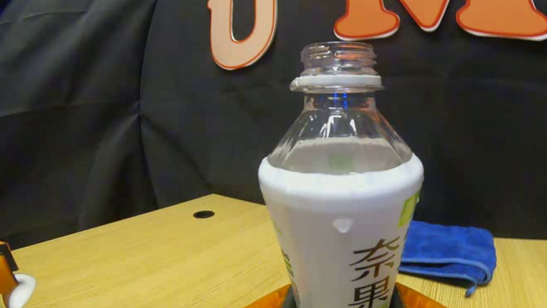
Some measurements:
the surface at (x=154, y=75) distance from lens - 828 mm.
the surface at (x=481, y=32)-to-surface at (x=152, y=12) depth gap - 599 mm.
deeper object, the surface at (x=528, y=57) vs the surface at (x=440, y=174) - The surface at (x=440, y=174).
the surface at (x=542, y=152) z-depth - 208 mm.
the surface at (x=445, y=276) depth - 223 mm.
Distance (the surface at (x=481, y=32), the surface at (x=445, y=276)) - 359 mm.
